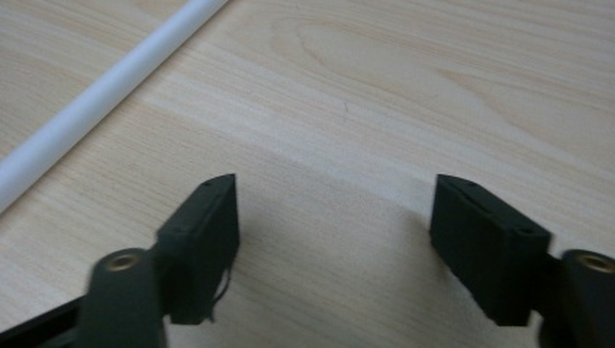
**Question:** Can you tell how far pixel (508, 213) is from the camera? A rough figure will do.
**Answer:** Around 69 mm.

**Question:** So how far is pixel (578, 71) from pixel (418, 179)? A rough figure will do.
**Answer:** Around 97 mm.

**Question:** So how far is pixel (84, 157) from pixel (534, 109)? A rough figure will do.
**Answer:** Around 182 mm.

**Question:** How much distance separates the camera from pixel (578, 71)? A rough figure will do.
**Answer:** Around 141 mm.

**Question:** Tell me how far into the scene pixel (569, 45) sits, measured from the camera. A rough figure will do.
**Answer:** Around 149 mm.

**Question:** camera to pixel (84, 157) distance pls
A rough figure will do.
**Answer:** Around 121 mm.

